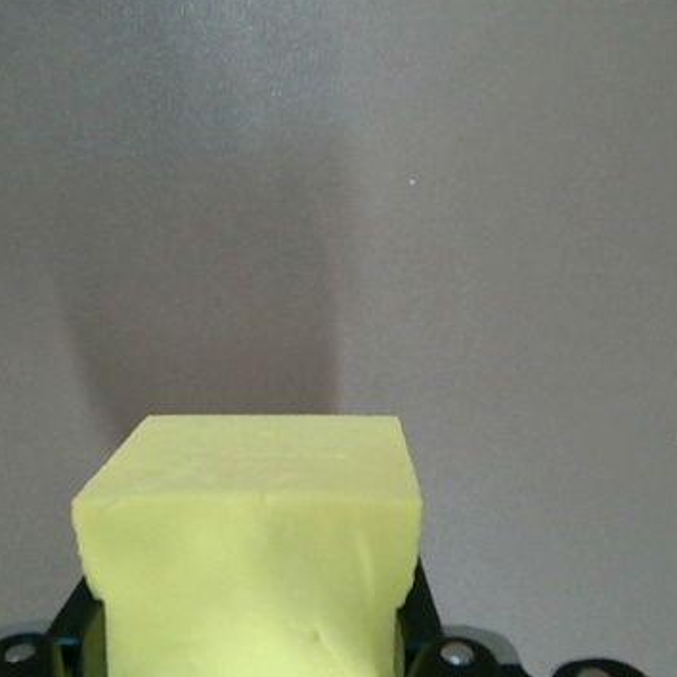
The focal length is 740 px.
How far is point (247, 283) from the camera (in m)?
0.228
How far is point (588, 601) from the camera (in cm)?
25.2
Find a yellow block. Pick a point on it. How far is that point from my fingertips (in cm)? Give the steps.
Where the fingertips would meet: pixel (258, 613), depth ≈ 16.4 cm
Yellow block: pixel (249, 544), depth ≈ 13.0 cm
Ahead = object depth − fingertip depth = 13.0 − 16.4 = -3.4 cm
Right of the fingertips ≈ 0.1 cm
Down from the fingertips ≈ -2.5 cm
Distance = √(ahead² + right² + down²) = √((-3.4)² + 0.1² + (-2.5)²) = 4.2 cm
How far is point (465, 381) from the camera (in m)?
0.238
